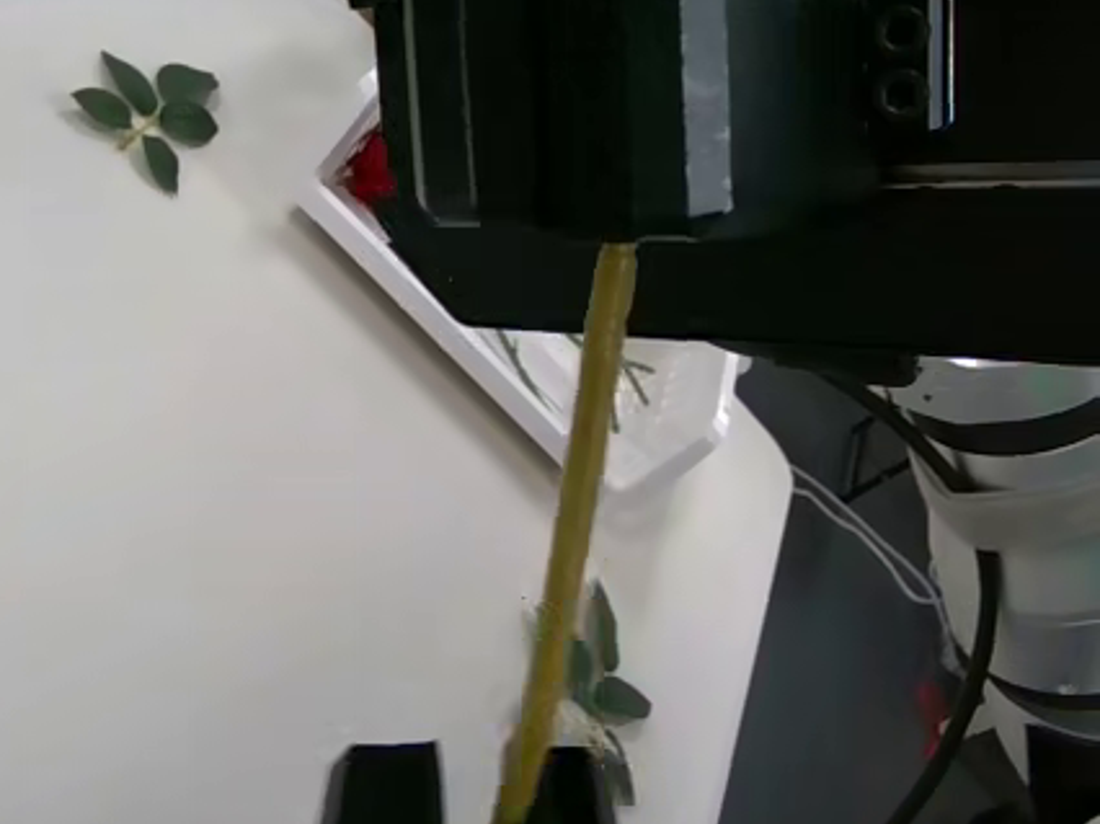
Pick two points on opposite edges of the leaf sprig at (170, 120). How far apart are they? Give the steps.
True size ≈ 7.8 cm
Edge pixels: (109, 78), (205, 144)
Size in the image = sqrt((205 - 109)^2 + (144 - 78)^2) = 116 px
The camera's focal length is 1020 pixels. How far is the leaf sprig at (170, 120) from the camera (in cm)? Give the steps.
Distance from the camera = focal length * true size / size in the image = 1020 * 7.8 / 116 = 68.6 cm
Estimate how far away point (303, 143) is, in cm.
82.5
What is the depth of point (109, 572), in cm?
47.7
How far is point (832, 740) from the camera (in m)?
2.162
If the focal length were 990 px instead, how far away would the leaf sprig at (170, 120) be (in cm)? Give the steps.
Distance from the camera = focal length * true size / size in the image = 990 * 7.8 / 116 = 66.6 cm
